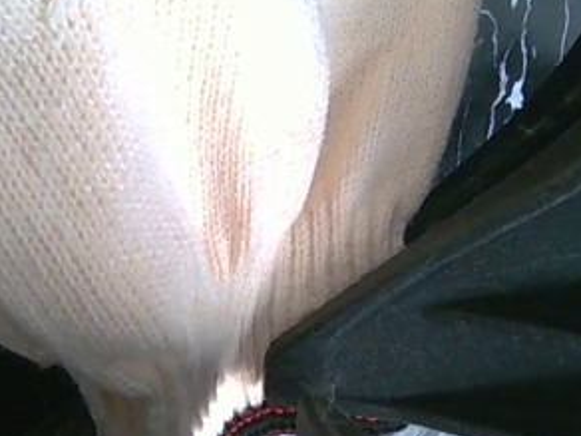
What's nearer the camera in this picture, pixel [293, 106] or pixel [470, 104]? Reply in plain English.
Between pixel [293, 106] and pixel [470, 104], the one more in the foreground is pixel [293, 106].
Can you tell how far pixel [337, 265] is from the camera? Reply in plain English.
The distance from the camera to pixel [337, 265] is 15.1 centimetres.
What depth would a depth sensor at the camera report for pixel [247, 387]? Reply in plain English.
Seen from the camera, pixel [247, 387] lies at a depth of 14.7 centimetres.
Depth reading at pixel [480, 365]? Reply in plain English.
The camera sees pixel [480, 365] at a depth of 14.8 centimetres.
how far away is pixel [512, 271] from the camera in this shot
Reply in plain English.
The camera is separated from pixel [512, 271] by 14.0 centimetres.
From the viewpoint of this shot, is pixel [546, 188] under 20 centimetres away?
Yes
